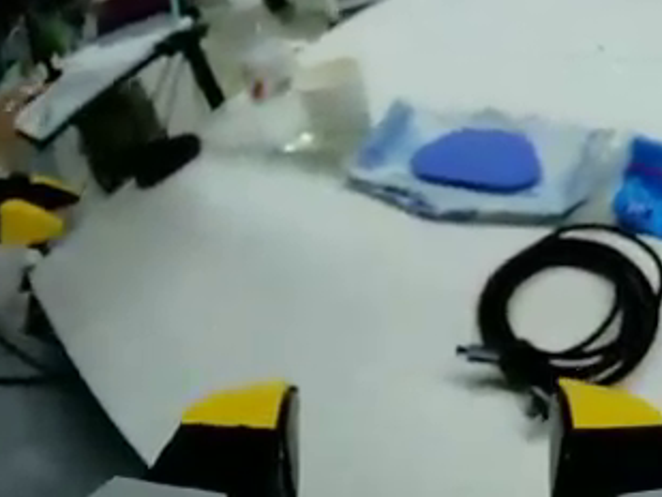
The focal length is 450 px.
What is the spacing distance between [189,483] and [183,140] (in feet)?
1.793

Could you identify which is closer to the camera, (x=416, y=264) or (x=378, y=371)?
(x=378, y=371)

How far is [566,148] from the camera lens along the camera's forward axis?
1.012 ft

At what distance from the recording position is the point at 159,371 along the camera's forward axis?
31.0cm

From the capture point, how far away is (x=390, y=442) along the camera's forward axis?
219 mm

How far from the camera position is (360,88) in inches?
15.09

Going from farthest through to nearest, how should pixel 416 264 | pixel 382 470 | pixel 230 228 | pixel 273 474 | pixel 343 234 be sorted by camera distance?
pixel 230 228 > pixel 343 234 > pixel 416 264 > pixel 382 470 > pixel 273 474

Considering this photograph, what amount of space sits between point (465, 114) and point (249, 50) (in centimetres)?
21.6

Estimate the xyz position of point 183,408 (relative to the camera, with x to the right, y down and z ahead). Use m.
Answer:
(-0.101, 0.108, 0.281)

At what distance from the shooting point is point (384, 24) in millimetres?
719

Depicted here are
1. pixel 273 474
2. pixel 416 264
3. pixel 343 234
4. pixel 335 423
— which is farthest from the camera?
pixel 343 234

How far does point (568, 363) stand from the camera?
7.97 inches

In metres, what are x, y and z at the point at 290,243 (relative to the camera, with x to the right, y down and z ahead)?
(-0.033, -0.004, 0.364)

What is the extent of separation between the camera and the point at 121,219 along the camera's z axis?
51.1 cm

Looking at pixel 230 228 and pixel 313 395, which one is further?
pixel 230 228

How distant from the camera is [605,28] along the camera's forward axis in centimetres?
46.1

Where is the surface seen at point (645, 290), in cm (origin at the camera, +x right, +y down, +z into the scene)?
(16.9, 2.9, 20.5)

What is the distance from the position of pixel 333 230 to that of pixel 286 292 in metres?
0.066

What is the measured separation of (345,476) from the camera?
0.213 meters

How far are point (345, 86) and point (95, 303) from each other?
1.029 feet

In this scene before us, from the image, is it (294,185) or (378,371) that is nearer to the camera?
(378,371)

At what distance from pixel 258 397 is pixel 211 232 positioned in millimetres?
333

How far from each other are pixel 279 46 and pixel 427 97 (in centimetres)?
17.1
